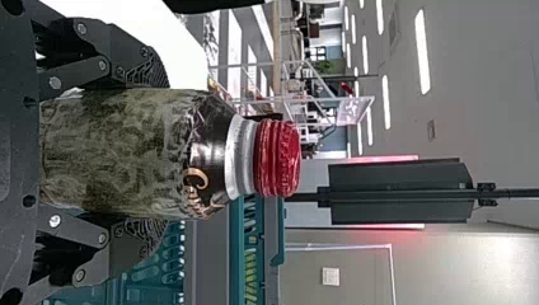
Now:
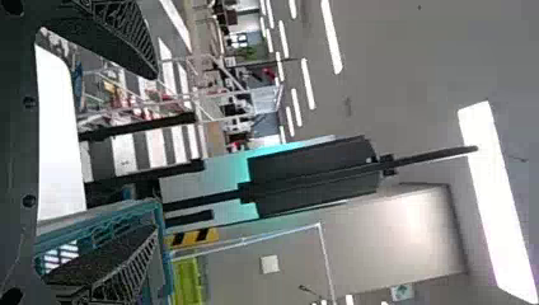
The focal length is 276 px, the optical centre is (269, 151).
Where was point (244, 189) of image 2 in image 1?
[323, 194]
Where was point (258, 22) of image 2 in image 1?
[340, 36]
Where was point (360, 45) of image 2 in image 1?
[455, 64]
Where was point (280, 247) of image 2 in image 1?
[344, 261]
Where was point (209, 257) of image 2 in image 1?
hidden
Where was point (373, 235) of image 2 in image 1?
[450, 271]
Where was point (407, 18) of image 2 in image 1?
[524, 37]
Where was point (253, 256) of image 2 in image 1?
[316, 264]
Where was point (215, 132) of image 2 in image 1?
hidden
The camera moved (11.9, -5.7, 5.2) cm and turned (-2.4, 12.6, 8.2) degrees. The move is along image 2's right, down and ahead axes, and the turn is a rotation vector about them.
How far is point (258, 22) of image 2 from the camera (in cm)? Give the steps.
In image 1: (340, 36)
Lens distortion: small
Without the rotation = (340, 36) rotated by (2.4, -12.6, -8.2) degrees = (261, 21)
Shift in x = 261 - 258 = 3 px, too small to triangulate
Estimated depth ≈ 720.0 cm
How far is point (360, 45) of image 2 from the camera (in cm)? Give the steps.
In image 1: (455, 64)
Lens distortion: small
Without the rotation = (455, 64) rotated by (2.4, -12.6, -8.2) degrees = (366, 42)
Shift in x = 366 - 360 = 6 px, too small to triangulate
Estimated depth ≈ 363.5 cm
